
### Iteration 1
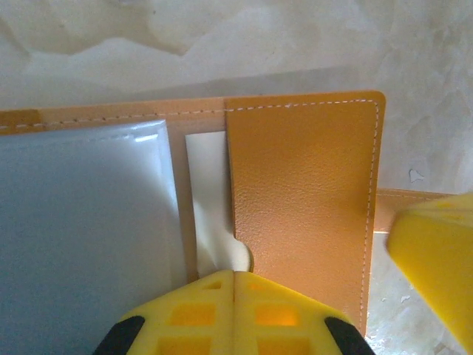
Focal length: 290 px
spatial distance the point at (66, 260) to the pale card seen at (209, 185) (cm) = 4

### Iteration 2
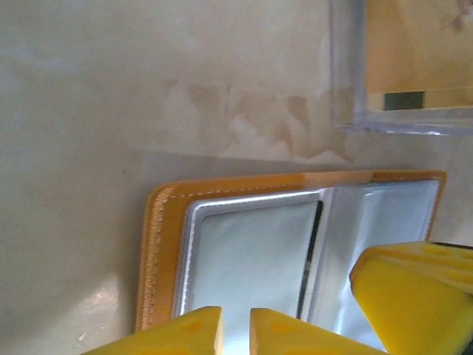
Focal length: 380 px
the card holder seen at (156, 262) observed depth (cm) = 10
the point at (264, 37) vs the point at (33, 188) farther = point at (264, 37)
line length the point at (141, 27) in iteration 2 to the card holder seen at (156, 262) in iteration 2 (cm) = 6
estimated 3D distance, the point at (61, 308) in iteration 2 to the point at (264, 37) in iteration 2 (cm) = 9
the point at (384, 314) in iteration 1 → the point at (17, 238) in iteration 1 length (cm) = 18
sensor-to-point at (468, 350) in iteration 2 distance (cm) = 10
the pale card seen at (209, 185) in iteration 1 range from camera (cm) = 9
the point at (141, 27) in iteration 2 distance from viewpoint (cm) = 9
